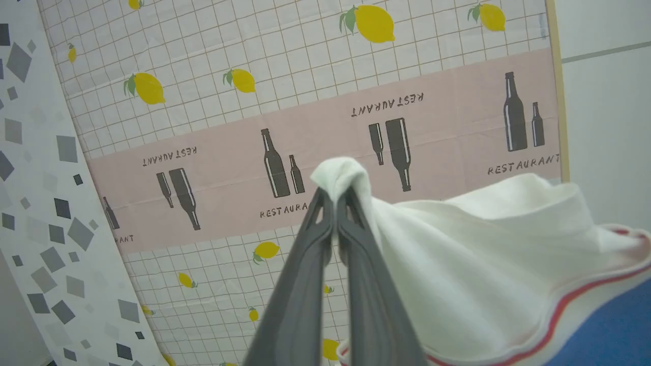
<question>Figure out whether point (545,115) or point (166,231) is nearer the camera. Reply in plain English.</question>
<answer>Looks like point (545,115).</answer>
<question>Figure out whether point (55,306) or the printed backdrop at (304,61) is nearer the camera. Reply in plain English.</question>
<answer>Looks like the printed backdrop at (304,61).</answer>
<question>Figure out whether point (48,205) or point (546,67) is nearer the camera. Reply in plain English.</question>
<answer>Looks like point (546,67).</answer>
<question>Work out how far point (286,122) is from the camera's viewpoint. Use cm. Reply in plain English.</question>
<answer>The camera is 63.0 centimetres from point (286,122).</answer>
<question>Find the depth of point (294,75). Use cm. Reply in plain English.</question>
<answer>It's about 60.8 centimetres away.</answer>
